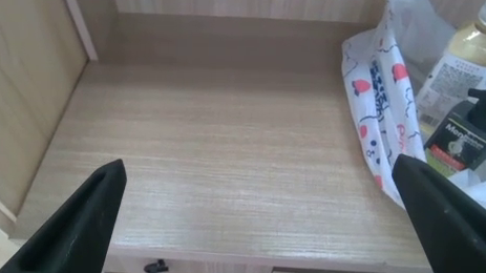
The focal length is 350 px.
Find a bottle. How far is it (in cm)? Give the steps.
Pixel: (481, 42)
Edges: (447, 46), (482, 79)
Span in pixels = sqrt((482 - 447)^2 + (79 - 46)^2) = 48 px
True span: about 5.4 cm
Distance from the camera = focal length * true span / span in pixels = 350 * 5.4 / 48 = 39.4 cm
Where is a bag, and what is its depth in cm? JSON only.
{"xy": [392, 53], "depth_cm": 42.7}
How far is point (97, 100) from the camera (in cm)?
49.8
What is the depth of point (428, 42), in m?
0.468
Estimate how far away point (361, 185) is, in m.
0.427
